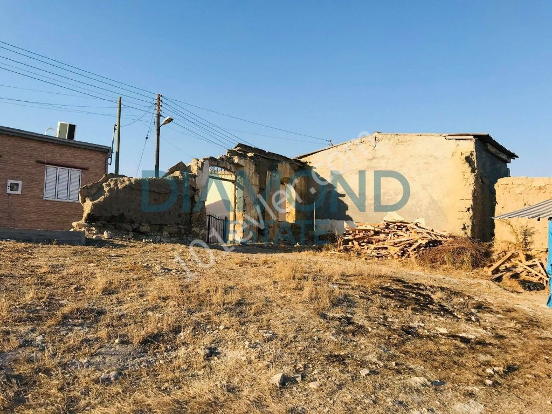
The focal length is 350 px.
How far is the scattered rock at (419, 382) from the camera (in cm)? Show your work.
Edges: (408, 381), (430, 382)
Real size ≈ 19.8 cm
Size in the image = √((430 − 408)² + (382 − 381)²) = 22 px
Depth = focal length × real size ÷ size in the image = 350 × 19.8 ÷ 22 = 315.0 cm
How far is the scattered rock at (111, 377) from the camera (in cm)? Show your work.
Edges: (99, 379), (121, 375)
Real size ≈ 19.1 cm
Size in the image = √((121 − 99)² + (379 − 375)²) = 22 px
Depth = focal length × real size ÷ size in the image = 350 × 19.1 ÷ 22 = 303.9 cm
